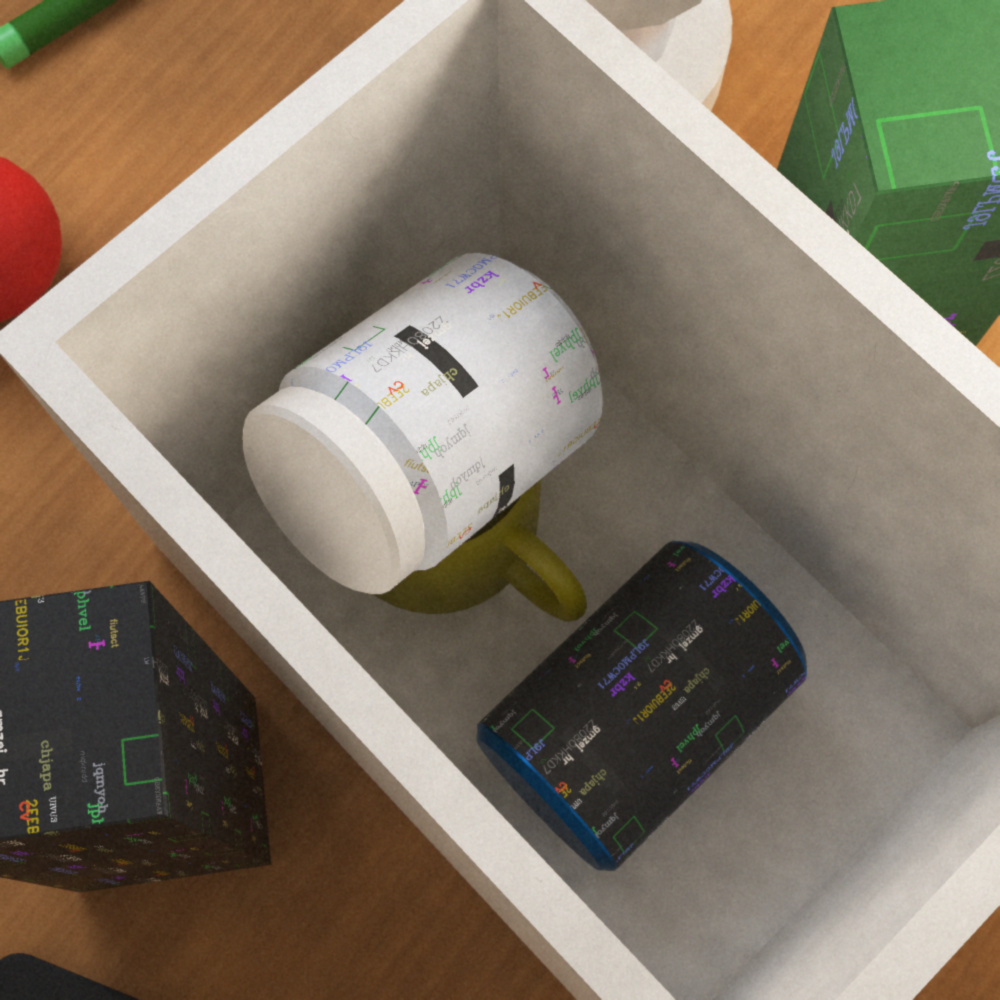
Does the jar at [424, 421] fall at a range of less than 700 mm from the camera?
Yes
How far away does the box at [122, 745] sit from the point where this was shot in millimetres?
433
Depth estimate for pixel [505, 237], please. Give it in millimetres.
644
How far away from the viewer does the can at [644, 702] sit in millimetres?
559
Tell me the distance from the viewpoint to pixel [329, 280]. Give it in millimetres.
555
